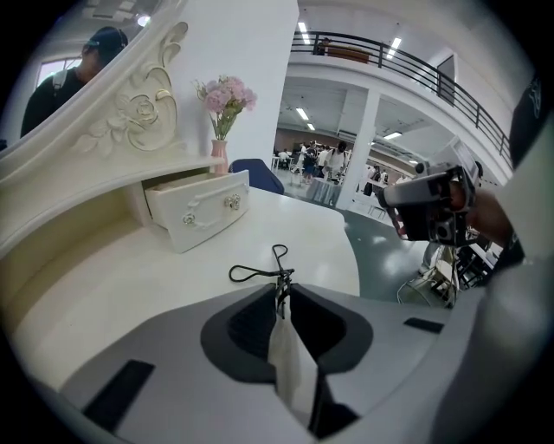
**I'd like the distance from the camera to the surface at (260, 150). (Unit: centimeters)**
68.3 centimeters.

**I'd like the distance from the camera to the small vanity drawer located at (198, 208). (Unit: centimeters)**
14.1 centimeters.

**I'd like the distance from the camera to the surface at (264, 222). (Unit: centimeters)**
23.2 centimeters.

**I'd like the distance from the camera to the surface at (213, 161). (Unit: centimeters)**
22.5 centimeters.

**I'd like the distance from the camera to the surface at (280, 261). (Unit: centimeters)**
16.1 centimeters.

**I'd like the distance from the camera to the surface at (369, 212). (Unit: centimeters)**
253.4 centimeters.

